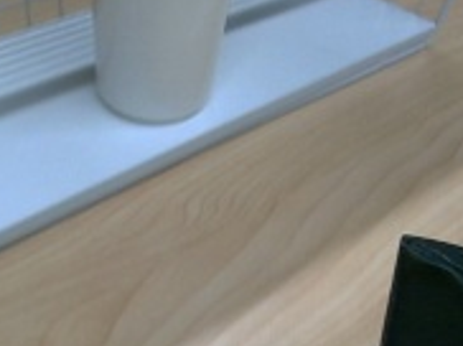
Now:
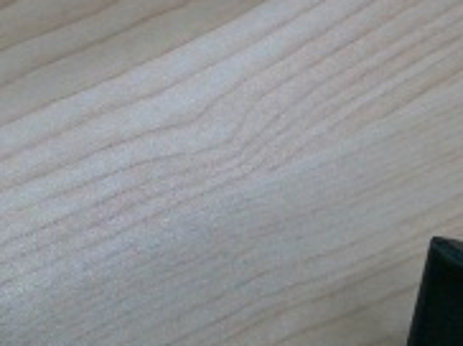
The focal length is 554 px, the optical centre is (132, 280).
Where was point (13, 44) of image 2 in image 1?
out of view
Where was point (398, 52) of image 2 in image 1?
out of view
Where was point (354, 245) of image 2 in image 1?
out of view
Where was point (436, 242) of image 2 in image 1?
on the gripper
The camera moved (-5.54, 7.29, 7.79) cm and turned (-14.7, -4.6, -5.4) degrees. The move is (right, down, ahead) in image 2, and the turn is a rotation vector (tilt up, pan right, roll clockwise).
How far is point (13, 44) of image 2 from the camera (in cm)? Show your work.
Same point in image 1: out of view, so can't triangulate
Depth: about 13.1 cm
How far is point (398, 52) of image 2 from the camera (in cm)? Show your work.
Same point in image 1: out of view, so can't triangulate
Depth: about 13.3 cm
